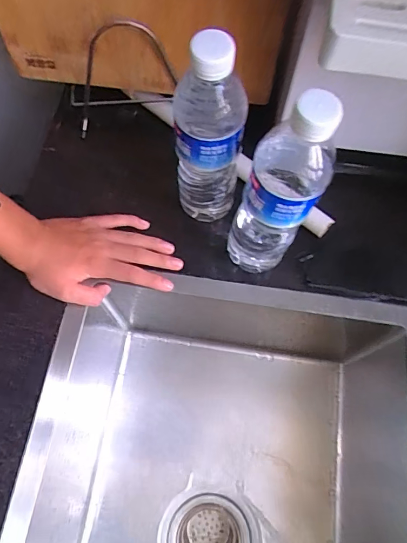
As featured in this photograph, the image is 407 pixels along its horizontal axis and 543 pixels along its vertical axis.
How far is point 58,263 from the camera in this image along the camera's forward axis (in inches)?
16.83

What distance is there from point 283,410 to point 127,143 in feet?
1.454

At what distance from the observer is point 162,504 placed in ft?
1.766

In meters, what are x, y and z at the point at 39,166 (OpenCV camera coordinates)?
(-0.246, -0.158, 0.594)

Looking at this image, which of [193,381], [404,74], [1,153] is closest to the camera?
[404,74]

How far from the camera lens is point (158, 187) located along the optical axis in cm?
60.0

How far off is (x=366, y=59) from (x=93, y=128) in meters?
0.360

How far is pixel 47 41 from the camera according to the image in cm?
45.9

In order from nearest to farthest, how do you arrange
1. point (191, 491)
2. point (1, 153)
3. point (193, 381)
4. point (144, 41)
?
1. point (144, 41)
2. point (191, 491)
3. point (193, 381)
4. point (1, 153)

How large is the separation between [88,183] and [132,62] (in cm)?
19.7

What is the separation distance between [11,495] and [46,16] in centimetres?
49.1

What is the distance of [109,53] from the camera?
1.544 ft

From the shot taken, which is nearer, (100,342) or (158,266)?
(158,266)

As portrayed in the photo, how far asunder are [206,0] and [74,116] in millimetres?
215

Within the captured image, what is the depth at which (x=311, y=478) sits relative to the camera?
0.546 m

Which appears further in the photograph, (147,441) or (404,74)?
(147,441)

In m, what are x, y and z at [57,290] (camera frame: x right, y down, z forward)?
(-0.157, 0.020, 0.425)

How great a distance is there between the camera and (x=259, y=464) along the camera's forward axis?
0.554m

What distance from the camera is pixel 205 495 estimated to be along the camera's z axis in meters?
0.545

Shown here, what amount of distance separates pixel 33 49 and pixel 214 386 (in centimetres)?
50.4

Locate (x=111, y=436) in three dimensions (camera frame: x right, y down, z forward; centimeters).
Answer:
(-13.4, 24.0, 57.3)

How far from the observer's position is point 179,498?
1.780 feet
